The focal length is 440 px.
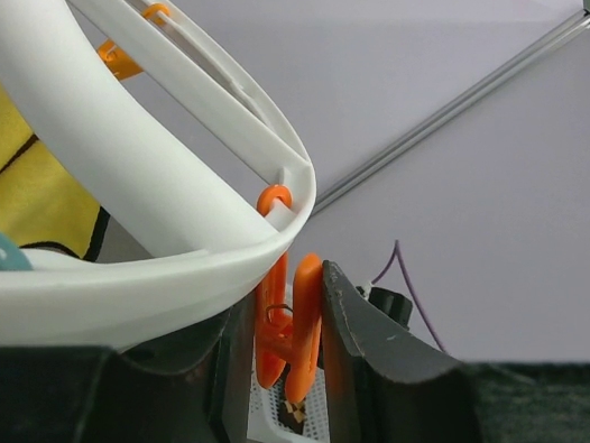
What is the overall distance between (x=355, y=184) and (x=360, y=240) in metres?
0.149

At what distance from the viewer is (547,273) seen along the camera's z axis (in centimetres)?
84.4

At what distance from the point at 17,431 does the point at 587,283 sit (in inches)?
37.51

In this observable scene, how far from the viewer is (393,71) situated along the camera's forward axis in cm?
91.8

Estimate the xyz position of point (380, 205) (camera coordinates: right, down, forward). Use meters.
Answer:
(0.210, -0.039, 1.079)

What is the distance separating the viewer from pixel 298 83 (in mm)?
866

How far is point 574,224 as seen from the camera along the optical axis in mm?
848

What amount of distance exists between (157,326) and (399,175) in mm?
1028

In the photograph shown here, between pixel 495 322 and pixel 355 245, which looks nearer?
pixel 495 322

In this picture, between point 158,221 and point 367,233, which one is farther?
point 367,233

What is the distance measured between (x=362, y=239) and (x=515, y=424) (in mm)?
1049

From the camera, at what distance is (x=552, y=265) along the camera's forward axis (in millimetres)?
844

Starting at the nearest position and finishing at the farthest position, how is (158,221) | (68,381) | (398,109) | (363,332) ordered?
1. (68,381)
2. (363,332)
3. (158,221)
4. (398,109)

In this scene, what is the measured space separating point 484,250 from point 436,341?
21.2 centimetres

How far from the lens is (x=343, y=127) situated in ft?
3.263

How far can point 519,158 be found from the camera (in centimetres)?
94.3

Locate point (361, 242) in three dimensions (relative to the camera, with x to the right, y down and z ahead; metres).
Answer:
(0.162, 0.051, 1.073)

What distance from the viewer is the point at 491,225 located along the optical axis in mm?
928

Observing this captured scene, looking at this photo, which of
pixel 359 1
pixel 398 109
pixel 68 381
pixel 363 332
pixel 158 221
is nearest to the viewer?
pixel 68 381

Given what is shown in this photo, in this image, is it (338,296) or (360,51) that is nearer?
(338,296)

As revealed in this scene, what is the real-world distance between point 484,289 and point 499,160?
0.288 meters

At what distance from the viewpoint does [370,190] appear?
1108mm

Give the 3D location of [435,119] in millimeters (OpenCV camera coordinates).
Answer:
(335, -244, 1046)
